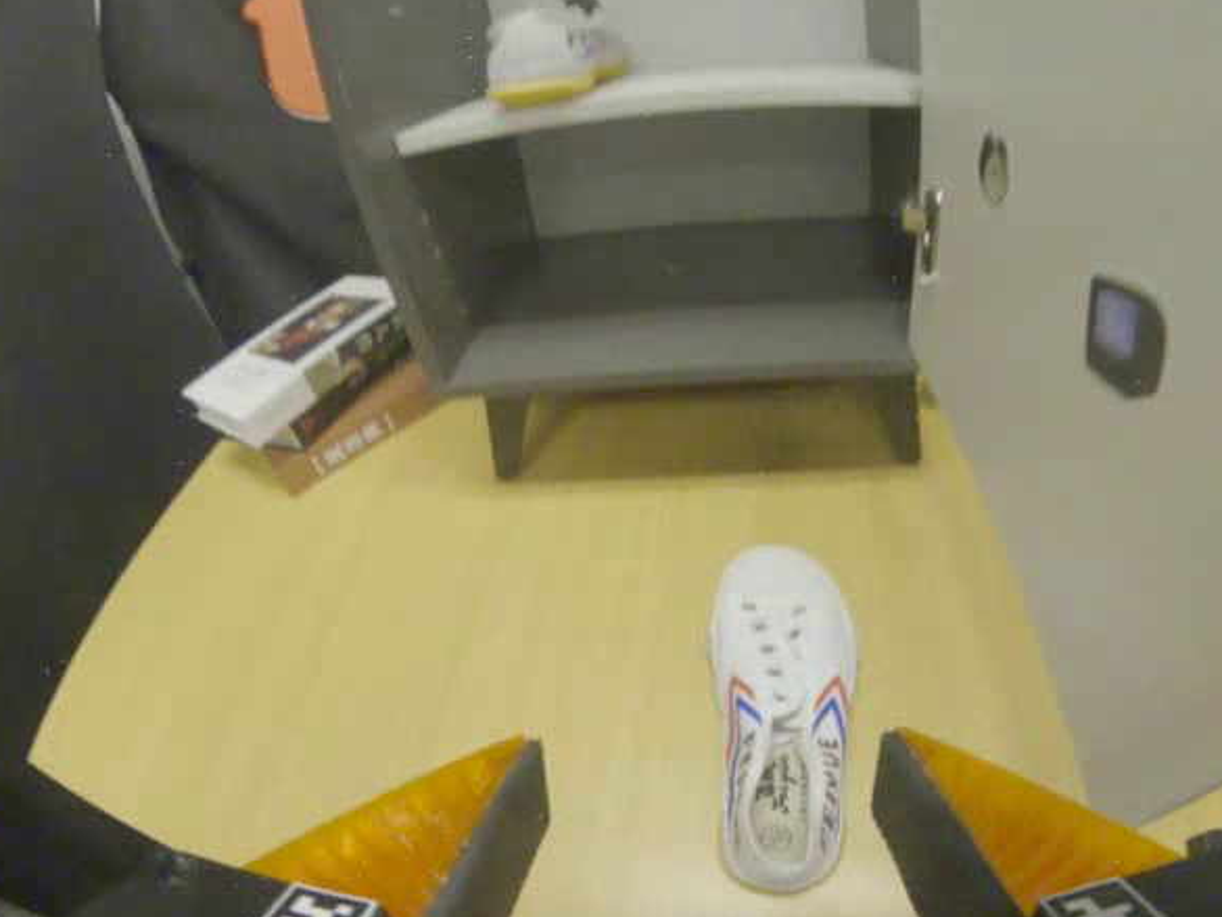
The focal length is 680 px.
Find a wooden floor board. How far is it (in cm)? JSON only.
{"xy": [381, 623], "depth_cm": 47.4}
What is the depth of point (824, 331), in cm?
47.6
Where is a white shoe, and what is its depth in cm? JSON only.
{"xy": [782, 715], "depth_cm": 33.1}
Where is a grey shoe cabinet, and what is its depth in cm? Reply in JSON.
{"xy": [673, 331], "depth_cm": 49.3}
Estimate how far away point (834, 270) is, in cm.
54.4
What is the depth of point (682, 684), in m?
0.416
